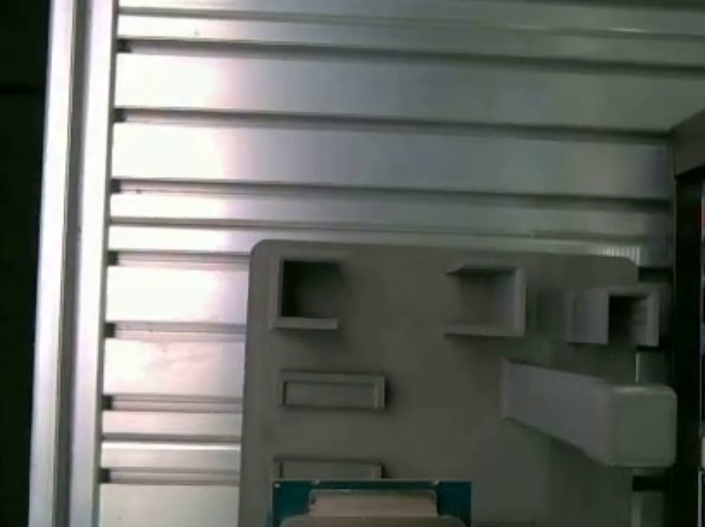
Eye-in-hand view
<question>Guess how far the point at (157,474) is from the lens. Answer in inches.</question>
<answer>14.5 inches</answer>
<question>Tell me the distance between the camera and the point at (588,159). Answer in inches.</question>
<answer>15.8 inches</answer>
<question>What's the z-distance of the point at (631,314) from the camera? Answer in inches.</question>
<answer>14.3 inches</answer>
<question>Estimate how far from the lens the point at (64,481) is. Answer in inches.</question>
<answer>14.3 inches</answer>
